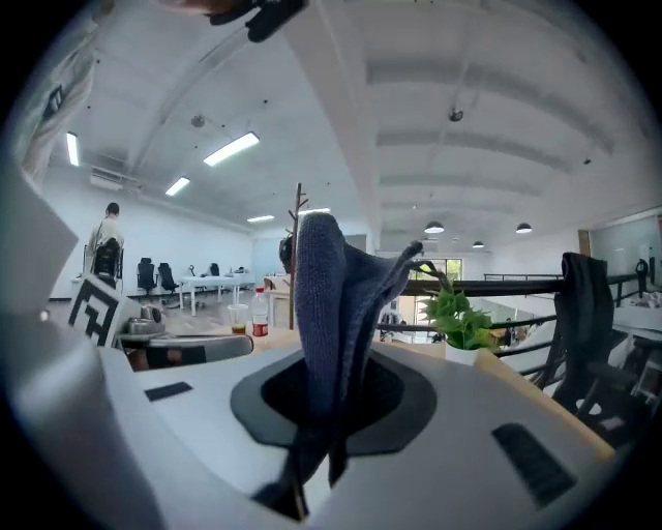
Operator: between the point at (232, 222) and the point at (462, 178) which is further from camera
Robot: The point at (232, 222)
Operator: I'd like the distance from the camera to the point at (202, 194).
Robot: 403 cm
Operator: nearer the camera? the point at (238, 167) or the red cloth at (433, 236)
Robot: I don't see the red cloth anywhere in the frame.
